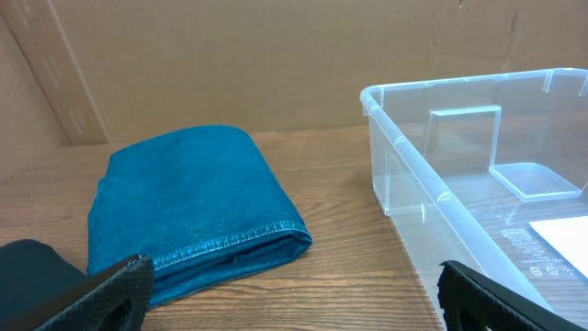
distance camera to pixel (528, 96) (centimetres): 38.1
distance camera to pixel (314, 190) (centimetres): 42.9
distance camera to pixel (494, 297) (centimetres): 7.0
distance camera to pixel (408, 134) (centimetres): 39.7
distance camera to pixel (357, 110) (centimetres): 60.9
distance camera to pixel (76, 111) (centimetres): 62.0
